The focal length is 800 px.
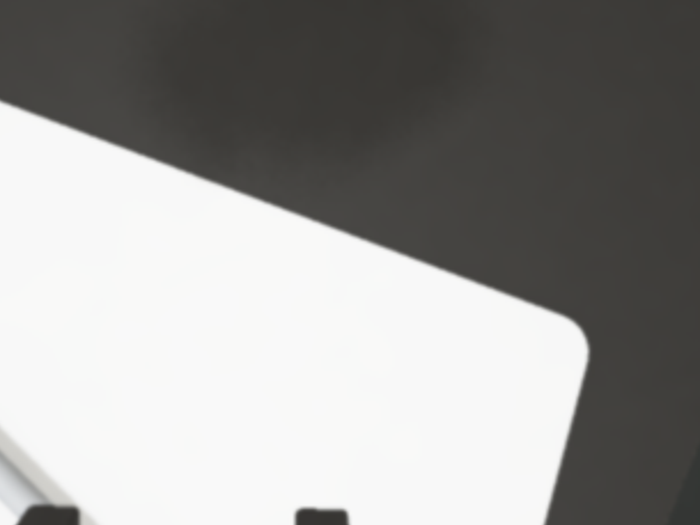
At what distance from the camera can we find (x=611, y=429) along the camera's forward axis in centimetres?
32.1

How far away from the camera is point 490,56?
32.1 centimetres

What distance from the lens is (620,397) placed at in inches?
12.71

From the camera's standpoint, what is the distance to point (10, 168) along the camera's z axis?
0.275 metres

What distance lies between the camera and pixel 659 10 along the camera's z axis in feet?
1.114

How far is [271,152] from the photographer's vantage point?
0.298 m

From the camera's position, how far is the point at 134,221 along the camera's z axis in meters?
0.284
